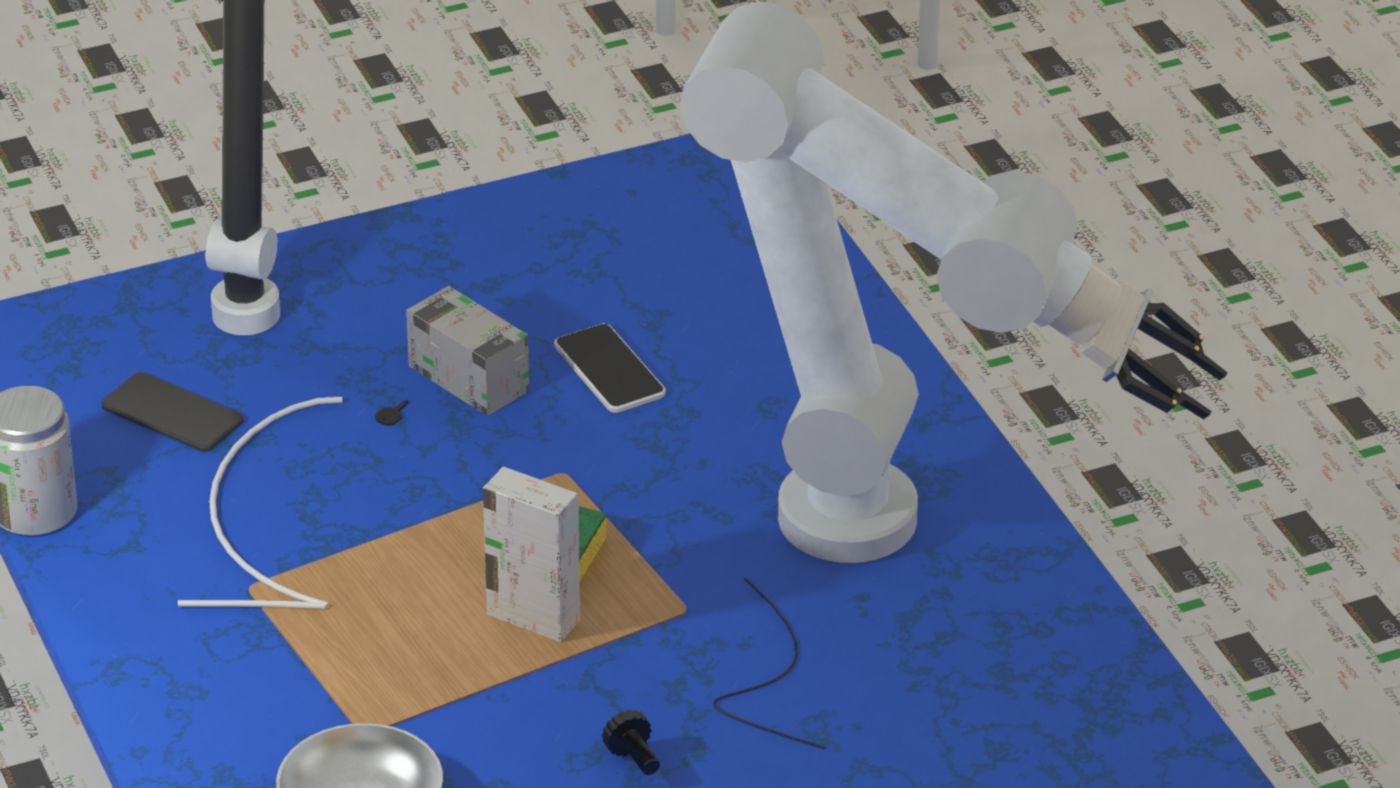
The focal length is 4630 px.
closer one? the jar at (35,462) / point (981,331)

the jar at (35,462)

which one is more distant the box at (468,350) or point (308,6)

point (308,6)

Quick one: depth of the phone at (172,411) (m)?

4.92 m

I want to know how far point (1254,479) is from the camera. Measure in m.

5.81 m

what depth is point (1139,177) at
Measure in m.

6.33 m

